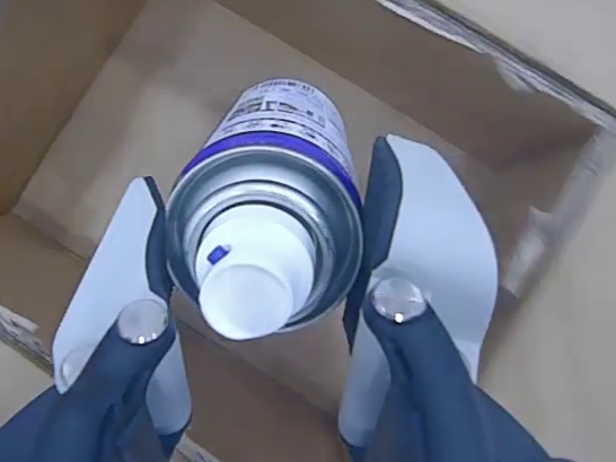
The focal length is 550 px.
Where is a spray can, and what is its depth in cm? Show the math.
Location: (269, 197)
Endpoints: (167, 230), (358, 188)
Apparent size = sqrt((358 - 167)**2 + (230 - 188)**2) = 196 px
Physical size ~ 3.8 cm
Distance = focal length * physical size / apparent size = 550 * 3.8 / 196 = 10.7 cm
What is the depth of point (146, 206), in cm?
11.2
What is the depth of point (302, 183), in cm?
9.9
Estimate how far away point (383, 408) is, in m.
0.09
